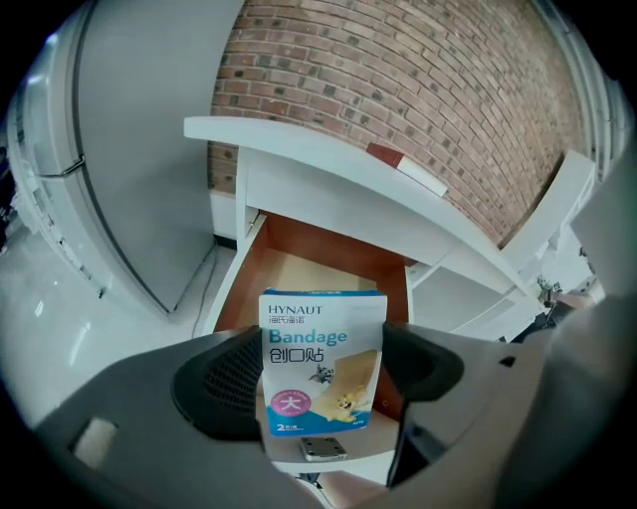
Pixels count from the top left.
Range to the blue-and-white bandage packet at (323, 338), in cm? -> 8.3 cm
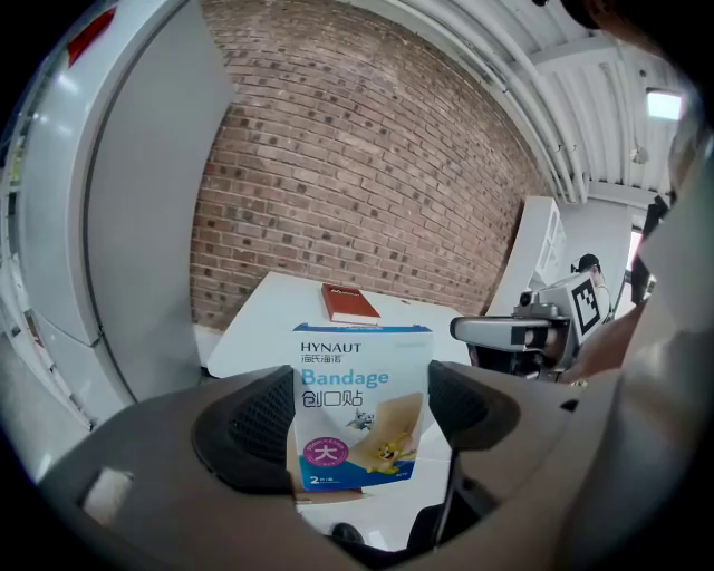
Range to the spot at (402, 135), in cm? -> 69.9 cm
